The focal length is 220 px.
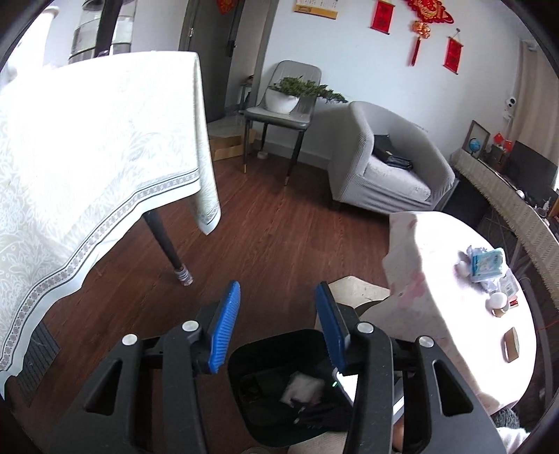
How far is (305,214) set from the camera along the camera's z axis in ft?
3.936

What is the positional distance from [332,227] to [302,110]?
34.30 inches

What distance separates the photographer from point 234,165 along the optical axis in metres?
1.497

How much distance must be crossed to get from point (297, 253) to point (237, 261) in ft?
0.908

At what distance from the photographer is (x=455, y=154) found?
125.9 centimetres

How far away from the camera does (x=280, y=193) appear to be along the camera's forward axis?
132.1cm

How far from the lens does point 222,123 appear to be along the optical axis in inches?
90.90

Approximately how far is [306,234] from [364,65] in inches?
52.21

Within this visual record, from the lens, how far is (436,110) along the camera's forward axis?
113.6cm

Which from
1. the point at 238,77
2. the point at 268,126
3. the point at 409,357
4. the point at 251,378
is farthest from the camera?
the point at 238,77

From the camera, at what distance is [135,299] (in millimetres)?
632

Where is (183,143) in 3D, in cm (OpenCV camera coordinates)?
(-17.2, -16.1, 34.2)

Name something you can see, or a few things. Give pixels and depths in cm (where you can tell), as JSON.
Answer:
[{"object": "small brown box", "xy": [511, 343]}, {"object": "round table", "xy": [447, 244], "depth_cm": 32.6}, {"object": "grey armchair", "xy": [388, 163], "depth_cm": 112.6}, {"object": "white cloth", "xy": [87, 157]}, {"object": "plant", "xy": [283, 101], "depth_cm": 117.2}]

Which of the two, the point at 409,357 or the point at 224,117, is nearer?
the point at 409,357

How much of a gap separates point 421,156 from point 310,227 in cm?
91.9

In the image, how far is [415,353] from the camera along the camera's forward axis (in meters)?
0.065

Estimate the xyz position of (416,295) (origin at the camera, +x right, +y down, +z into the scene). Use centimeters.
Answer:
(18.9, 8.7, 24.0)

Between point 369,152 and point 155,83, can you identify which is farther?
point 369,152
